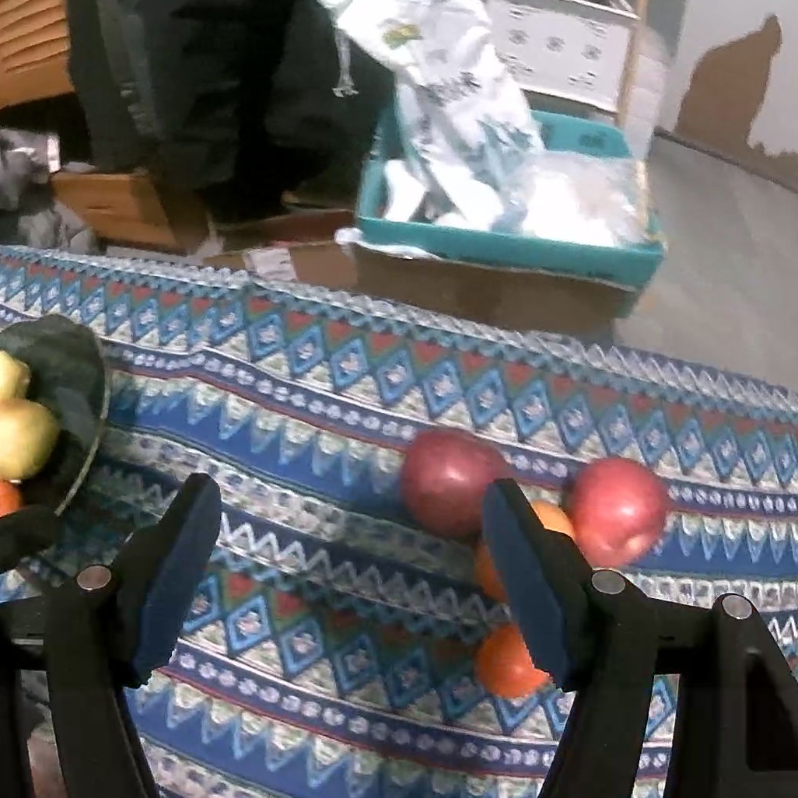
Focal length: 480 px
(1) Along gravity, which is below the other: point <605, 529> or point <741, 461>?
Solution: Point <741, 461>
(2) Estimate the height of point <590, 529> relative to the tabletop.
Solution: 2.0 in
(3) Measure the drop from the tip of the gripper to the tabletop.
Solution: 7.5 in
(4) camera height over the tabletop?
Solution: 12.6 in
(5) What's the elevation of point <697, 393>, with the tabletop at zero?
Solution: 1.2 in
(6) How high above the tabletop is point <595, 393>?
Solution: 0.8 in
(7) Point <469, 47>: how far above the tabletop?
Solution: 4.2 in
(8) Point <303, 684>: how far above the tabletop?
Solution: 0.0 in
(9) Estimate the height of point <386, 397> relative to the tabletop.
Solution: 0.0 in
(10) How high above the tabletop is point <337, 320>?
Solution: 0.6 in
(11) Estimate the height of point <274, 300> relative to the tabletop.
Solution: 0.7 in
